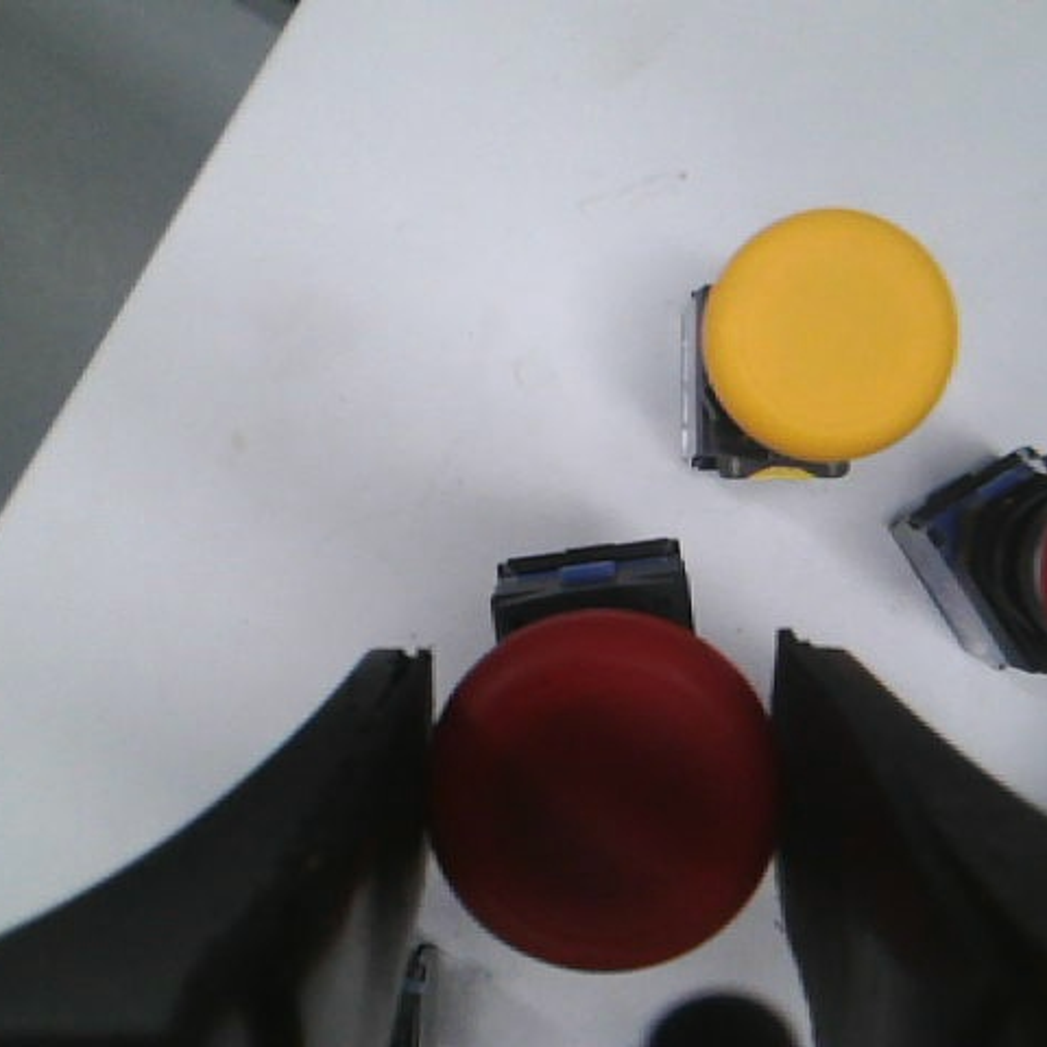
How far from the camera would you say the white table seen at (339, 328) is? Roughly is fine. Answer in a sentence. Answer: From where the picture was taken, the white table is about 23 cm away.
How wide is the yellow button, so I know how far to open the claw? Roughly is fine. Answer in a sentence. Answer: Width-wise, the yellow button comes in at 4 cm.
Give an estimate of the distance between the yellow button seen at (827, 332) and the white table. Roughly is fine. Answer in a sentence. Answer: Measured point to point, the yellow button and the white table are 12 cm apart.
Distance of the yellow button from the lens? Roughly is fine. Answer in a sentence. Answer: The photo places the yellow button at a depth of 16 cm.
